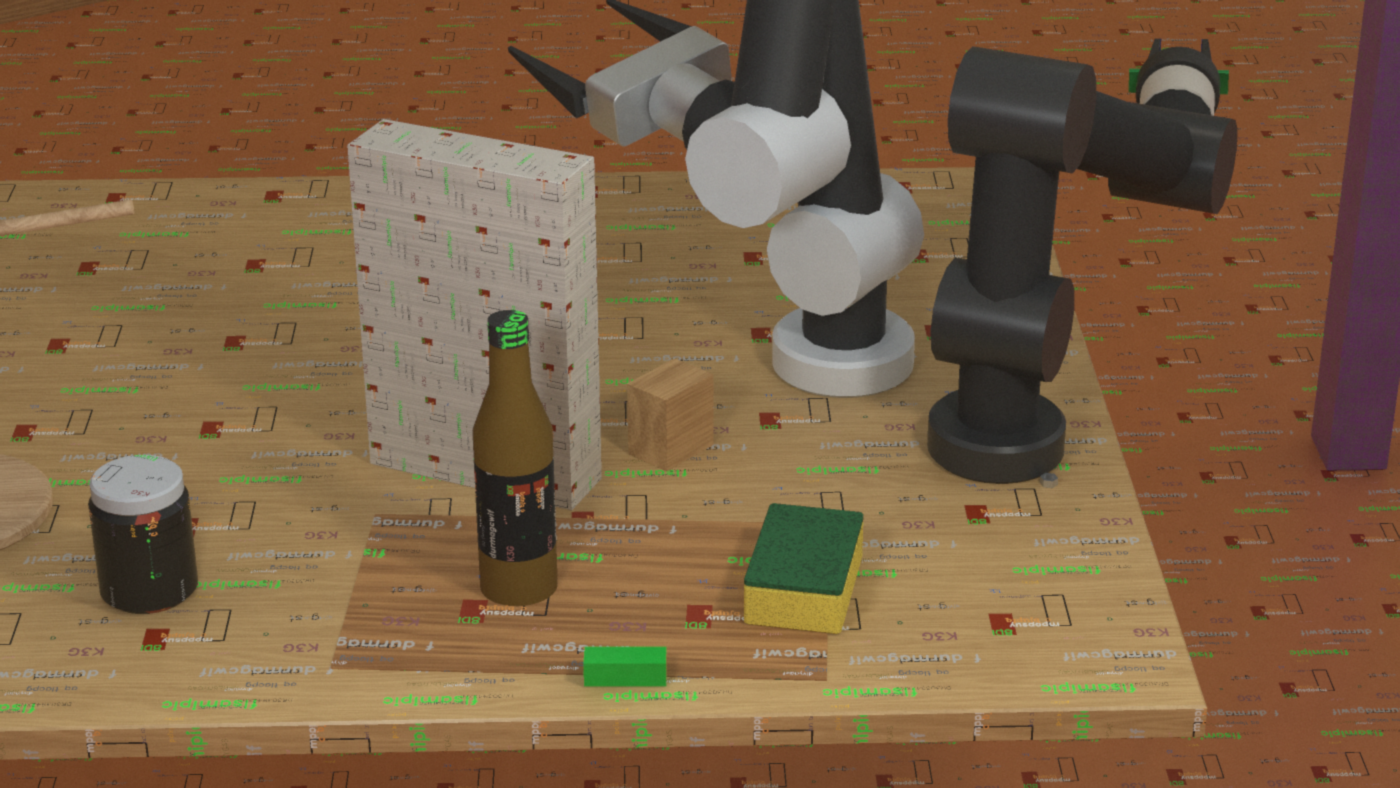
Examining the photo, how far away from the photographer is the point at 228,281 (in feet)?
8.311

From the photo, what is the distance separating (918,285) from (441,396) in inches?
21.91

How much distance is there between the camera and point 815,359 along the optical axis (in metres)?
2.319

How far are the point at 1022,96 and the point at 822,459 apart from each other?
0.360 meters

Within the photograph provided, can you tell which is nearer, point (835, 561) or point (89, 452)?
point (835, 561)

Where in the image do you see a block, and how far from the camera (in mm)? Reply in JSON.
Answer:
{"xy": [670, 414], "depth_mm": 2197}

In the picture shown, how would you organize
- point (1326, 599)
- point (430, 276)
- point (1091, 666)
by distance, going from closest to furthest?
point (1091, 666)
point (430, 276)
point (1326, 599)

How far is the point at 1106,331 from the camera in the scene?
12.746 feet

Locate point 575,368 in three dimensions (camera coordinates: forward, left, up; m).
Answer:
(2.116, 0.099, 0.020)

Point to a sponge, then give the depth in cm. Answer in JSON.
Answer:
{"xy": [803, 568], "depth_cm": 201.0}

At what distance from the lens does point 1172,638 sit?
6.568ft

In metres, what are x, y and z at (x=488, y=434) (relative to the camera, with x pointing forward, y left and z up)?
(1.977, 0.156, -0.030)

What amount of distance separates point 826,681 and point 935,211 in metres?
0.826

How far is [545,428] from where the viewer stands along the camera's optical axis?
1.988 metres

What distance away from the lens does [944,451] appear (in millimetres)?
2208

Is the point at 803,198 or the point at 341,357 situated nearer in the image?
the point at 803,198

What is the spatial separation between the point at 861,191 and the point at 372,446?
46.5 cm

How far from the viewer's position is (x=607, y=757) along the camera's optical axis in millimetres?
2985

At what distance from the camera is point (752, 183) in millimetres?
2179
